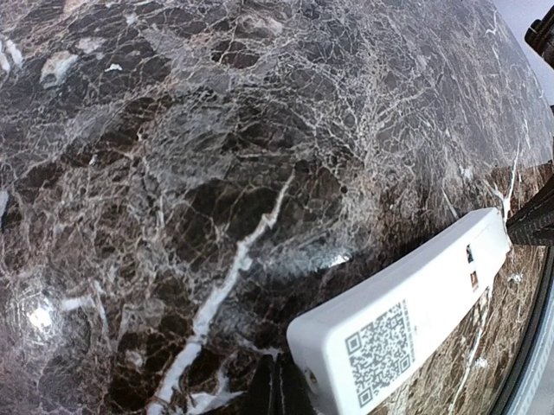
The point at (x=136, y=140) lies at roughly 9.0 centimetres from the camera.
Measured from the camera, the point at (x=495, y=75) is 22.8 centimetres away.
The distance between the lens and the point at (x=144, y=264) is 8.6 centimetres.
